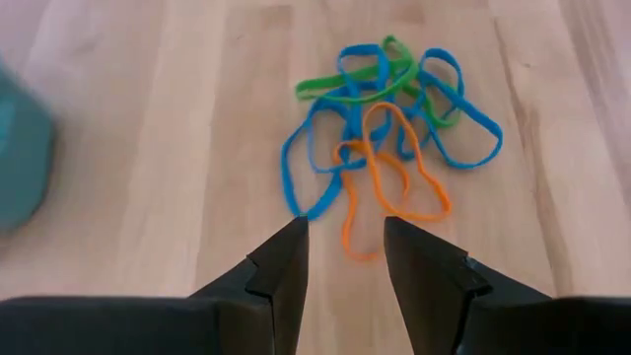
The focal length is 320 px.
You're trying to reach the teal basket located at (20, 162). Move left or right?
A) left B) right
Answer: A
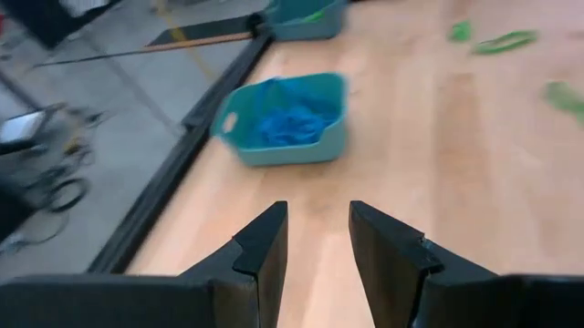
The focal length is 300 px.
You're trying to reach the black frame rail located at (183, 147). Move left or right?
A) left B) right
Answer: A
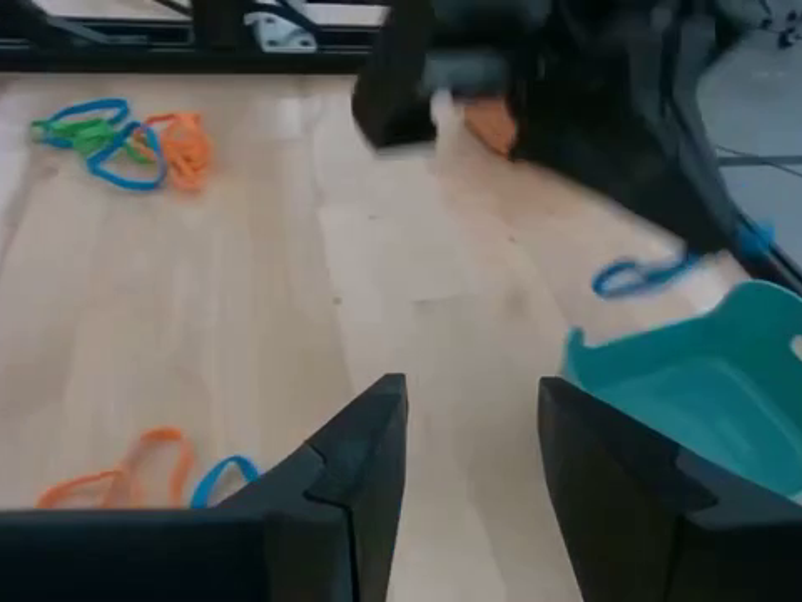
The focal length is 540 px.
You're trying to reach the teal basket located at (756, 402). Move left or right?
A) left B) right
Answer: B
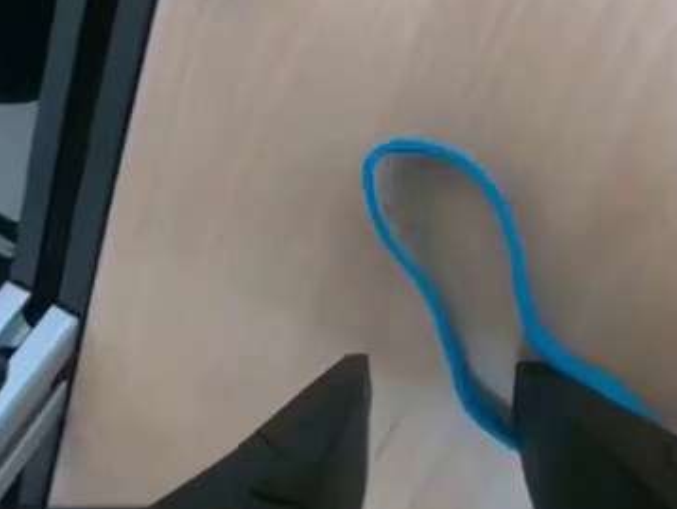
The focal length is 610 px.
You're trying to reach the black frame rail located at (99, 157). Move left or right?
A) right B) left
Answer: B
